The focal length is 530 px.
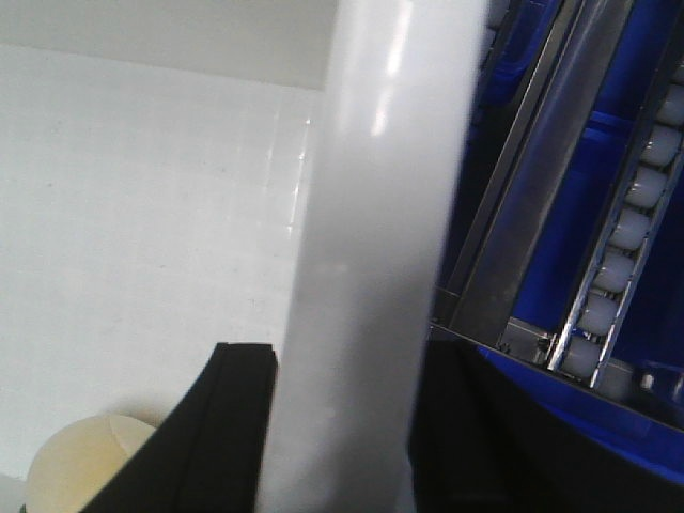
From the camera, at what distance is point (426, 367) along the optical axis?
0.330ft

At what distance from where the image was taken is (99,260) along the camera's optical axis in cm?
31.2

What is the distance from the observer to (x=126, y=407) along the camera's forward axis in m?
0.31

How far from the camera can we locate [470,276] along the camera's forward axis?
383 millimetres

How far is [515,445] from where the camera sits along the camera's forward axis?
0.257ft

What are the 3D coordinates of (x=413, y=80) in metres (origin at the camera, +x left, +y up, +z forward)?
(-0.010, 0.023, 0.077)

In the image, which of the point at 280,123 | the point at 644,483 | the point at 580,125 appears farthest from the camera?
the point at 580,125

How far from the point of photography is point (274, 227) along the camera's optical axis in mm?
293

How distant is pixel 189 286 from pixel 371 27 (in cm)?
25.1

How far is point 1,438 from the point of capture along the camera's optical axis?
0.32 meters

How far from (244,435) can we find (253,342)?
0.695 feet

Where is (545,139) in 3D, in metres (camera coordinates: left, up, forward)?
(-0.151, 0.075, 0.400)

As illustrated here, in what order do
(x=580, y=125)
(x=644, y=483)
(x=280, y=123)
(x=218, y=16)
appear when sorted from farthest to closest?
(x=580, y=125) > (x=280, y=123) > (x=218, y=16) > (x=644, y=483)

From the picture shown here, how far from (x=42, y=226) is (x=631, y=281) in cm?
40.1

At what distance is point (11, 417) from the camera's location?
31.7 cm

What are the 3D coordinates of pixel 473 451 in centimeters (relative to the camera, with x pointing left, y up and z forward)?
(-2.0, -3.2, 8.1)

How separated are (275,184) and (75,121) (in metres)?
0.13

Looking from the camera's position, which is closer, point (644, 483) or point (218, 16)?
point (644, 483)

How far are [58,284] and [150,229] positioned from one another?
6.7 cm

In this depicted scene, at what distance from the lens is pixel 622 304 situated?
394 mm

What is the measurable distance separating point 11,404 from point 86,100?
0.606ft

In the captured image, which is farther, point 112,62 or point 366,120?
point 112,62

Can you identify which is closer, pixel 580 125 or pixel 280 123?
pixel 280 123
